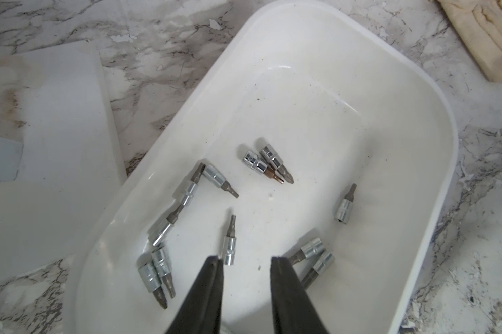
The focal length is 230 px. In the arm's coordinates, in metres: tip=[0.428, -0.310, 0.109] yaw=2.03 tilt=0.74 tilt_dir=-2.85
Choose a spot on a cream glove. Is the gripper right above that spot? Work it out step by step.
Cream glove: pixel (478, 4)
Where the gripper would land: (229, 238)
Offset right in the image ≈ 0.277 m
Offset up in the image ≈ 0.228 m
Image right, in the arm's axes = (cos(yaw), sin(yaw)) = (cos(2.03), sin(2.03)) = (-0.443, 0.896)
Image up, in the arm's axes = (-sin(yaw), cos(yaw)) = (-0.896, -0.443)
Move = offset right × image right + offset up × image up = 0.277 × (-0.443, 0.896) + 0.228 × (-0.896, -0.443) = (-0.327, 0.147) m
New position = tip + move = (0.428, -0.310) + (-0.327, 0.147) = (0.101, -0.163) m
Length of the move = √((-0.327)² + 0.147²) = 0.359 m
Lined up (within 0.02 m)? 0.359 ≥ 0.02, so no
